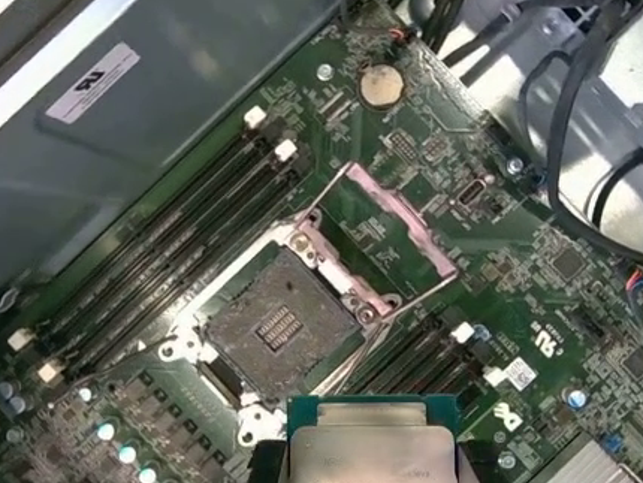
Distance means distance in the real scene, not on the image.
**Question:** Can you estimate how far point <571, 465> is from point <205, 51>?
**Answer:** about 24.1 cm

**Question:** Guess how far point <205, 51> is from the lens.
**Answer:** about 21.5 cm

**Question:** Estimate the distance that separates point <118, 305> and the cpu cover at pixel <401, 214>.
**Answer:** about 14.0 cm

